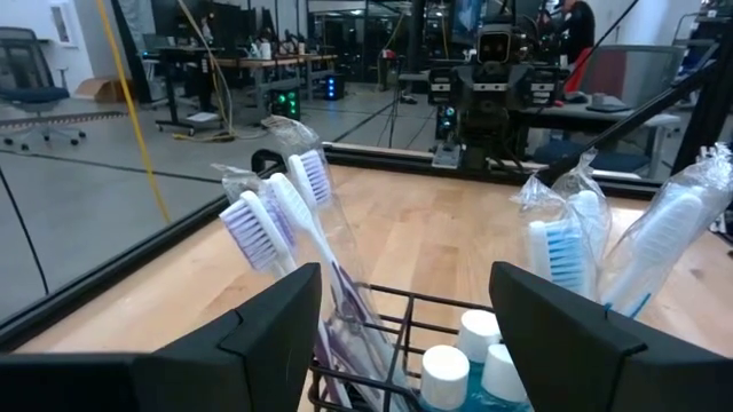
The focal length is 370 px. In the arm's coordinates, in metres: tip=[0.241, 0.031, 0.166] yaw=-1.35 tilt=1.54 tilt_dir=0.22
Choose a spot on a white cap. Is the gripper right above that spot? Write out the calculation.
White cap: at (443, 381)
Spot straight below the gripper: below the image
Offset right in the image ≈ 0.027 m
Offset up in the image ≈ 0.035 m
Image right, in the arm's axes = (cos(yaw), sin(yaw)) = (cos(-1.35), sin(-1.35)) = (0.219, -0.976)
Image up, in the arm's axes = (-sin(yaw), cos(yaw)) = (0.976, 0.219)
Move = offset right × image right + offset up × image up = 0.027 × (0.219, -0.976) + 0.035 × (0.976, 0.219) = (0.040, -0.019) m
Target = tip + move = (0.241, 0.031) + (0.040, -0.019) = (0.281, 0.012) m
Length of the move = √(0.040² + (-0.019)²) = 0.044 m
Lined up (within 0.02 m)? 0.044 ≥ 0.02, so no
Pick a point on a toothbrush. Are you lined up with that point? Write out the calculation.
Toothbrush: at (260, 232)
Spot straight below the gripper: below the image
Offset right in the image ≈ -0.053 m
Offset up in the image ≈ 0.038 m
Image right, in the arm's axes = (cos(yaw), sin(yaw)) = (cos(-1.35), sin(-1.35)) = (0.219, -0.976)
Image up, in the arm's axes = (-sin(yaw), cos(yaw)) = (0.976, 0.219)
Move = offset right × image right + offset up × image up = -0.053 × (0.219, -0.976) + 0.038 × (0.976, 0.219) = (0.025, 0.060) m
Target = tip + move = (0.241, 0.031) + (0.025, 0.060) = (0.266, 0.091) m
Length of the move = √(0.025² + 0.060²) = 0.065 m
Lined up (within 0.02 m)? 0.065 ≥ 0.02, so no
